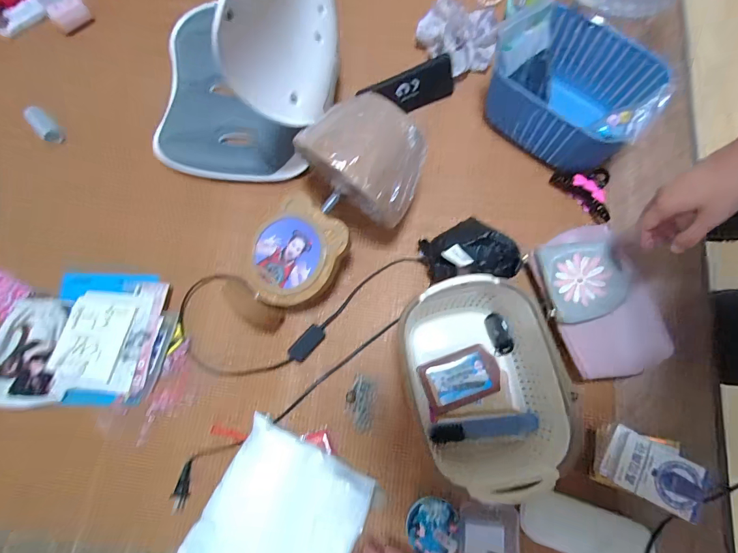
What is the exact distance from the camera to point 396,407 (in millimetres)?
535

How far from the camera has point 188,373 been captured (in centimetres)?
55.8

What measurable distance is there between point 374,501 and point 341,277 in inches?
12.33

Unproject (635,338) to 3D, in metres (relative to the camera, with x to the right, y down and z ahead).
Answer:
(0.357, 0.083, 0.509)

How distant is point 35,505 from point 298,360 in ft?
1.343

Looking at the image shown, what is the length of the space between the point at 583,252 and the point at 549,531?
14.24 inches

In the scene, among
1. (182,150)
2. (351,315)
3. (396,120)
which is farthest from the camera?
(182,150)

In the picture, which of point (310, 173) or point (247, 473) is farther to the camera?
point (310, 173)

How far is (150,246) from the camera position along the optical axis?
2.026ft

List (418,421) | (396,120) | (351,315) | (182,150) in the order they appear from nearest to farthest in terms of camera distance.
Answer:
(396,120) → (418,421) → (351,315) → (182,150)

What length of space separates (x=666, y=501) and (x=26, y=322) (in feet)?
2.818

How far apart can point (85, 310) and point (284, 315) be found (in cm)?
28.8

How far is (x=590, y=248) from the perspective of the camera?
52.9 centimetres

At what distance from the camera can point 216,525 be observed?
1.553 ft

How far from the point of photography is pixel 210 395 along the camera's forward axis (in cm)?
55.4

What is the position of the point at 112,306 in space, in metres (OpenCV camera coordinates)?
(-0.382, 0.044, 0.568)

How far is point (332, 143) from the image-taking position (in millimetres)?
468

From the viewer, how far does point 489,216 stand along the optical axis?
0.630 metres

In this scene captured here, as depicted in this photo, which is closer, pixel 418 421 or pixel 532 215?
pixel 418 421

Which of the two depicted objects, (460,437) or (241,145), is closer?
(460,437)

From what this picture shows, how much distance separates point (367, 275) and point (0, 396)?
540mm

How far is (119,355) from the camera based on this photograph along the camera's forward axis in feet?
1.802

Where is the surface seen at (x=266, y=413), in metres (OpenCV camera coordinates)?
(-0.142, 0.190, 0.531)
